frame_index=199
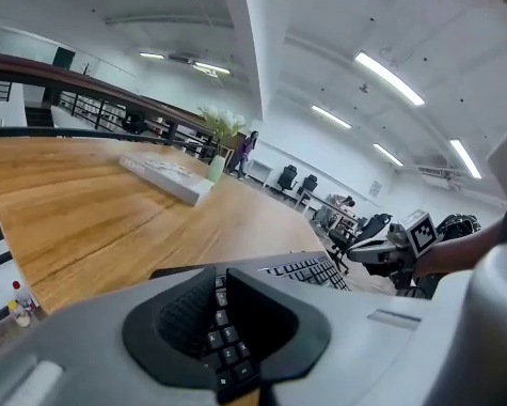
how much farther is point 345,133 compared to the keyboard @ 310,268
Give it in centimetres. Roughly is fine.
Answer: 484 centimeters farther.
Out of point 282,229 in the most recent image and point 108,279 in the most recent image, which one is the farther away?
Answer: My answer is point 282,229 in the most recent image.
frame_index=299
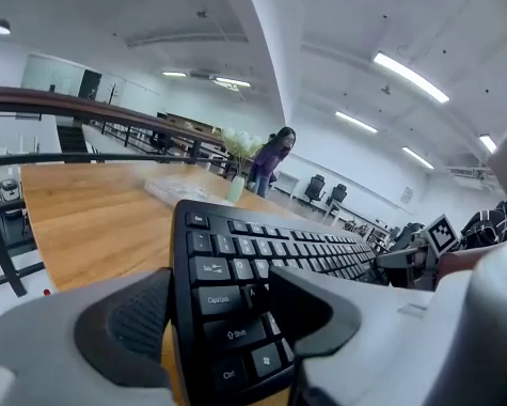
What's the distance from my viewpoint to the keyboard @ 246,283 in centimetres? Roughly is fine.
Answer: It's 10 centimeters away.
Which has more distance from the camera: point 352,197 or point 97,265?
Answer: The more distant is point 352,197.
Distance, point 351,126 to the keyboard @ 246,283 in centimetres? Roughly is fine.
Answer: Around 629 centimeters.
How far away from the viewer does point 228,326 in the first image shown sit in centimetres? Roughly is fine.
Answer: Point 228,326 in the first image shown sits about 15 centimeters away.
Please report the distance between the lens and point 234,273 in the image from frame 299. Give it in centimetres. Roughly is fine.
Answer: It's 10 centimeters away.
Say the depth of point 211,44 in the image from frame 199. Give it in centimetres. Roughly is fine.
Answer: That's 311 centimeters.
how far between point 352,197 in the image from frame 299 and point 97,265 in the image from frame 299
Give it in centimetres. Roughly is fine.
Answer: Estimated: 634 centimeters.
